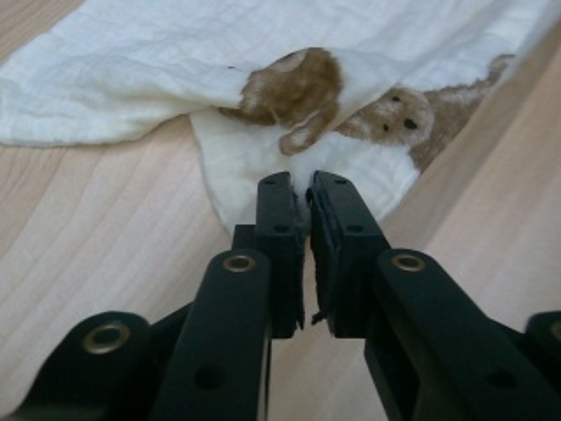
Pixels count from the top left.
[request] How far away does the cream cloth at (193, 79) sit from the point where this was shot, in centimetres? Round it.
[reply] 16 centimetres.
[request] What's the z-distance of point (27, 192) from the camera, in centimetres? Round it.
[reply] 16 centimetres.
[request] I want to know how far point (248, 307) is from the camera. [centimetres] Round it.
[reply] 6 centimetres.
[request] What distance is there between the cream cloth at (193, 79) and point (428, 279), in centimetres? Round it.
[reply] 13 centimetres.
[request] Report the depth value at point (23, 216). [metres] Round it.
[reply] 0.16 metres.
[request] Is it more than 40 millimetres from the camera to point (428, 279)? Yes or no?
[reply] Yes.
